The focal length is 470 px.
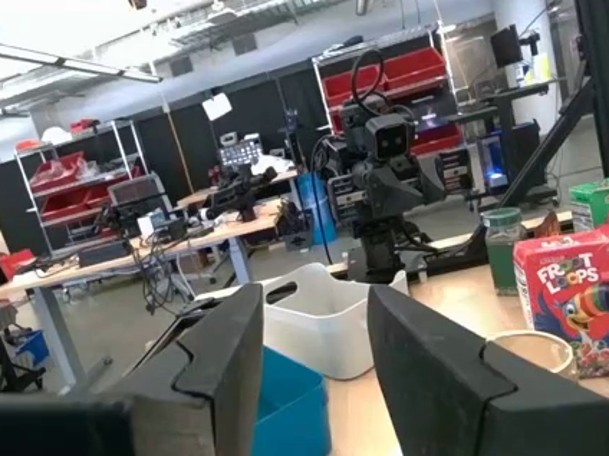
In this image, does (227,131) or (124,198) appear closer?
(124,198)

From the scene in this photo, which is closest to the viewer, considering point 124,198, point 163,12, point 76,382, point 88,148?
point 76,382

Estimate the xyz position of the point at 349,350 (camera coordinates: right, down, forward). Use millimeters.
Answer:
(47, 131, 502)

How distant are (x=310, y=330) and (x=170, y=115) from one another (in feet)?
14.673

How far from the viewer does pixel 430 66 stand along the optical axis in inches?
172.09

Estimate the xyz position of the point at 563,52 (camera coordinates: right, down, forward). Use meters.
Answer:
(2.157, -1.470, 3.997)

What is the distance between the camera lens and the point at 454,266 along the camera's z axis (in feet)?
2.468

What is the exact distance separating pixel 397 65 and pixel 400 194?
4.182 m

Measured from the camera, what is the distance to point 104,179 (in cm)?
455.4

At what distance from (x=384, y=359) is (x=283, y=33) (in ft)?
16.622

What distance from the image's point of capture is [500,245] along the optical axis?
23.78 inches

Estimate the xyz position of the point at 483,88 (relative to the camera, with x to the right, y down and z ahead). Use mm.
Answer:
(1613, -1271, 4313)

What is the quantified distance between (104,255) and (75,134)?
2944mm

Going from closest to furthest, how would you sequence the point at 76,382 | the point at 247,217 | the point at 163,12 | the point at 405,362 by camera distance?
the point at 405,362 < the point at 247,217 < the point at 76,382 < the point at 163,12

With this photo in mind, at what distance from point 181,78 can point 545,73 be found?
11.081ft

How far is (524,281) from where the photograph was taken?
0.435m

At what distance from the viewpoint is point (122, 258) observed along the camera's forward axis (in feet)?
7.105

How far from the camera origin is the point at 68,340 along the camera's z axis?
9.099ft

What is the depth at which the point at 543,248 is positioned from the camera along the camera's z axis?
425 millimetres

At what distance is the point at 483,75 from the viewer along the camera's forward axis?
434.1cm

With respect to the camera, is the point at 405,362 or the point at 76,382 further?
the point at 76,382

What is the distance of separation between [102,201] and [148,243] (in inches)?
107.01

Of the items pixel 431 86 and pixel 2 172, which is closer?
pixel 431 86
